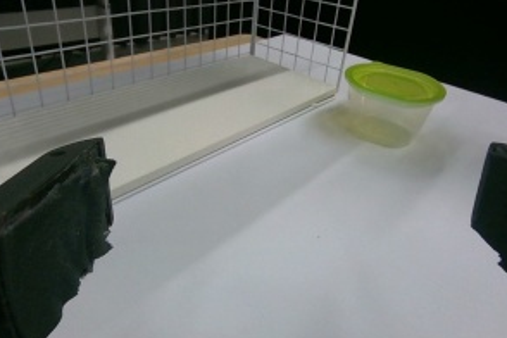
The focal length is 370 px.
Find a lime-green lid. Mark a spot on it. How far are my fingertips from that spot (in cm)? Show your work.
Where the fingertips would meet: at (290, 163), depth ≈ 11.2 cm
Lime-green lid: at (390, 81), depth ≈ 40.5 cm
Forward = object depth - fingertip depth = 40.5 - 11.2 = 29.3 cm
Right of the fingertips ≈ 13.6 cm
Down from the fingertips ≈ -7.1 cm
Distance = sqrt(forward^2 + right^2 + down^2) = sqrt(29.3^2 + 13.6^2 + (-7.1)^2) = 33.1 cm
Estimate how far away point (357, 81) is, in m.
0.381
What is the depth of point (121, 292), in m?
0.214
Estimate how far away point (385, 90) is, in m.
0.394
